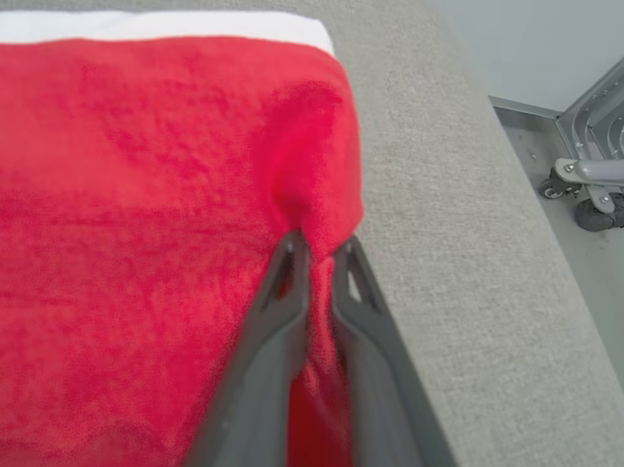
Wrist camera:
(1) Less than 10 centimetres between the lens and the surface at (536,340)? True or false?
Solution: False
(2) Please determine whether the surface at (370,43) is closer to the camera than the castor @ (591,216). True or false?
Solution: True
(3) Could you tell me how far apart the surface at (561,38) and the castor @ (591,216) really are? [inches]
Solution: Approximately 11.1 inches.
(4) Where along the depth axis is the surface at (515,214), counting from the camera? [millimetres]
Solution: That's 207 millimetres.
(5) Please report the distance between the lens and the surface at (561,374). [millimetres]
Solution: Depth: 171 millimetres.
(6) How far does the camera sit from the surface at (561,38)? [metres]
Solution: Depth: 0.667 metres.
